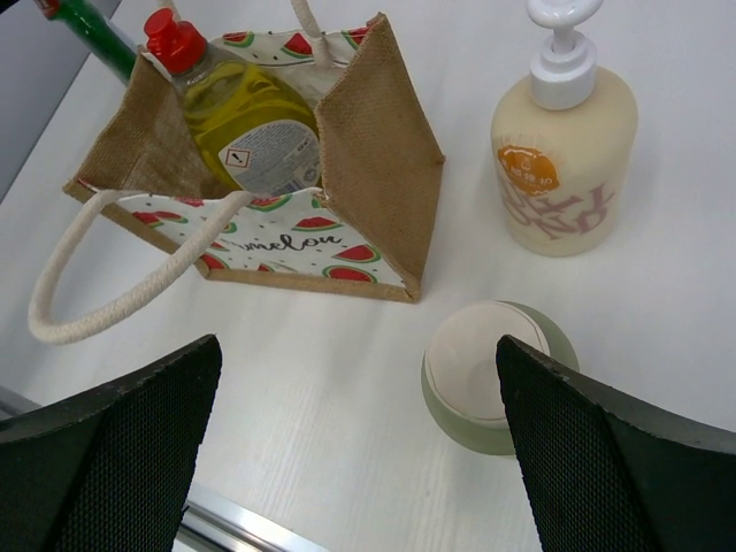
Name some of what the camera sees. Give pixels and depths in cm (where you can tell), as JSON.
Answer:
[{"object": "white cap", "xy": [489, 373]}, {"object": "red cap", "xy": [176, 44], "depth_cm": 26.0}, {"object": "canvas bag", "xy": [374, 151], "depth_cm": 30.1}, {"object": "cream pump bottle", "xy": [564, 155], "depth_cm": 23.0}]

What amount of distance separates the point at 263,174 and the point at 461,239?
0.17 meters

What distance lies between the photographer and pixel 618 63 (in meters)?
0.37

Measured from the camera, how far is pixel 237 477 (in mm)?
357

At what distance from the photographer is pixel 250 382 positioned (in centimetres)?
38.4

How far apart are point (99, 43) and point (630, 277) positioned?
21.54 inches

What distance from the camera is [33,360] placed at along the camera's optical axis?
1.617 feet

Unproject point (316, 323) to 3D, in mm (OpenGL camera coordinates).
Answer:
(-43, -37, -383)

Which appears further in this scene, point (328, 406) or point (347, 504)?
point (328, 406)

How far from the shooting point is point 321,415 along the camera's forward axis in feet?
1.15

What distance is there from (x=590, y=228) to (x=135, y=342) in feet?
1.38

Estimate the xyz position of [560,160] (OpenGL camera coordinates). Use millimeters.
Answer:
(100, 62, -232)

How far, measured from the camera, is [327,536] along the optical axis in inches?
12.44

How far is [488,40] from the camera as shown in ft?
1.42

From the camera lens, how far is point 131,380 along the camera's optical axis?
10.2 centimetres

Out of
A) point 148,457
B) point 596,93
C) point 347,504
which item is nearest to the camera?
point 148,457

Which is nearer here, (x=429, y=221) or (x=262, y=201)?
(x=262, y=201)

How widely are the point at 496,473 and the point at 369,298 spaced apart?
160 millimetres
